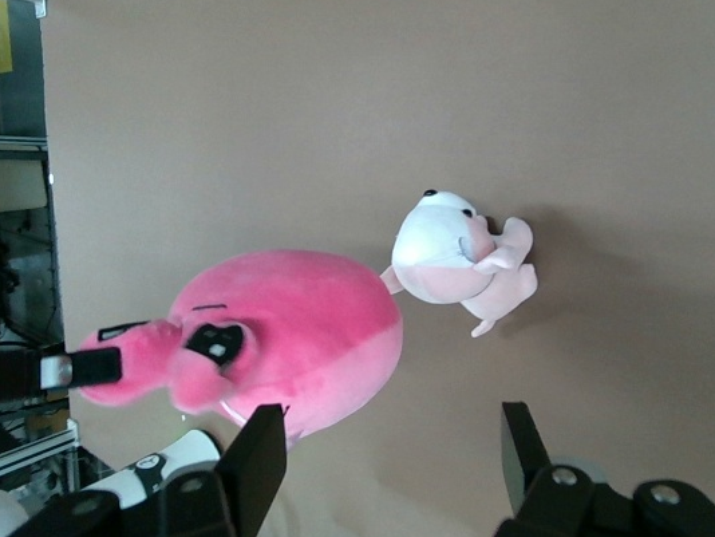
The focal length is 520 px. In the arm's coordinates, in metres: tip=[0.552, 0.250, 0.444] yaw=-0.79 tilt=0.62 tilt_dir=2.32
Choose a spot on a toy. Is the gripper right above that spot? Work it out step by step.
Toy: pixel (447, 259)
Spot straight below the gripper: (664, 255)
Gap right in the picture ≈ -0.158 m
Gap up in the picture ≈ 0.006 m
Picture right, in the arm's axes = (cos(yaw), sin(yaw)) = (cos(-0.79), sin(-0.79)) = (0.704, -0.710)
Picture up, in the arm's axes = (-sin(yaw), cos(yaw)) = (0.710, 0.704)
Move = gap right · picture right + gap up · picture up = -0.158 · (0.704, -0.710) + 0.006 · (0.710, 0.704) = (-0.107, 0.116) m
New position = tip + move = (0.552, 0.250) + (-0.107, 0.116) = (0.445, 0.366) m
Distance to move = √((-0.107)² + 0.116²) = 0.158 m
Lined up (within 0.02 m)? 0.158 ≥ 0.02, so no
